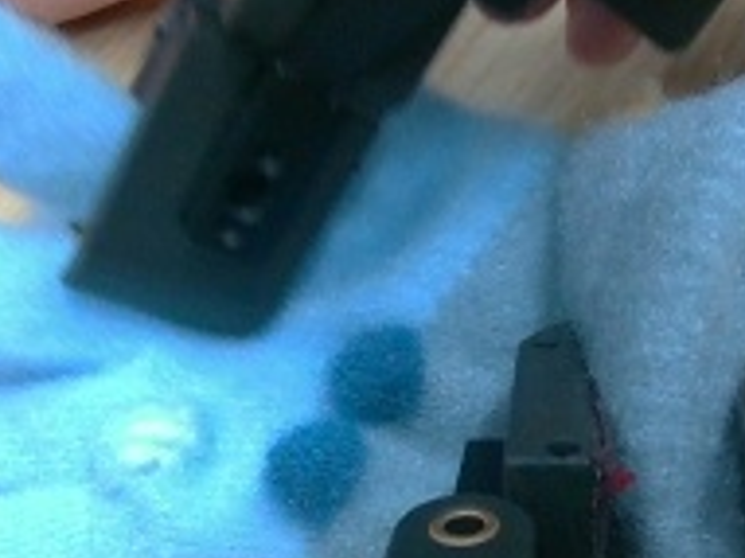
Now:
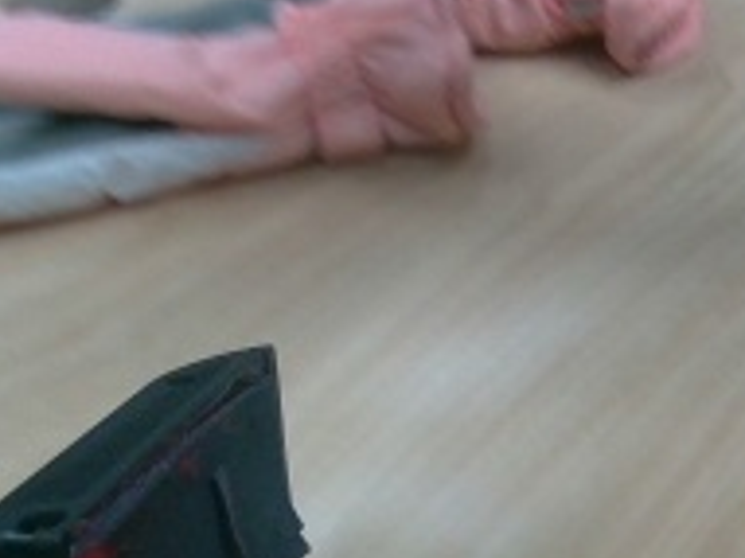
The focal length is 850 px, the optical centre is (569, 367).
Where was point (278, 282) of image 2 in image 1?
out of view
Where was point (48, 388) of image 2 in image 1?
out of view
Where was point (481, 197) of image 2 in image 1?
hidden
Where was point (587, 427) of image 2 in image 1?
hidden
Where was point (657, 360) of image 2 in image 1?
hidden
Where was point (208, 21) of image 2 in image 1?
out of view
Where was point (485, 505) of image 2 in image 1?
out of view
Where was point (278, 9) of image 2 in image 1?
out of view
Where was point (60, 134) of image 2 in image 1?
out of view
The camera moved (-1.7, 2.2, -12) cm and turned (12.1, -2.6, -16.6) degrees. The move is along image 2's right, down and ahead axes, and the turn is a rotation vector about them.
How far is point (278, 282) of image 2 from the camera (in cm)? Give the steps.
Match in image 1: out of view, so can't triangulate
Depth ~ 27.1 cm
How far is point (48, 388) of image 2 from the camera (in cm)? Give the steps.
Match in image 1: out of view, so can't triangulate
Depth ~ 23.5 cm
